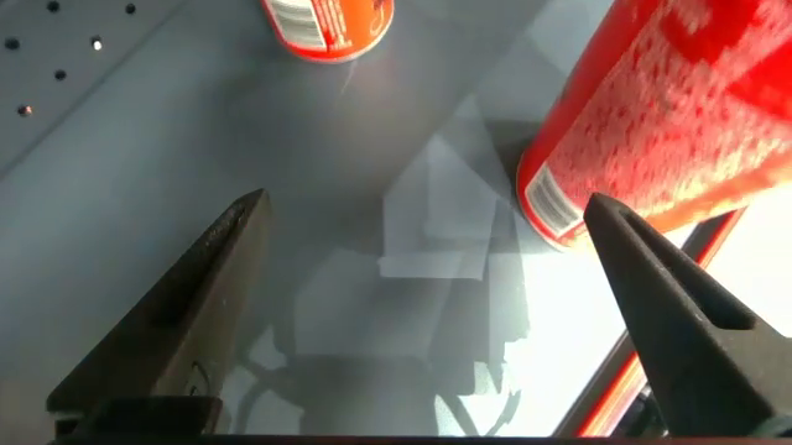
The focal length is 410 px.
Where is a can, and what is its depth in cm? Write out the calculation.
Position in the image: (328, 30)
Endpoints: (275, 31), (385, 31)
Size in the image = 385 - 275 = 110 px
Physical size ≈ 5.4 cm
Depth = focal length × physical size / size in the image = 410 × 5.4 / 110 = 20.1 cm
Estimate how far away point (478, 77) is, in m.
0.205
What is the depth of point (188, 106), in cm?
21.1
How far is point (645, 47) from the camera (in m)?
0.083
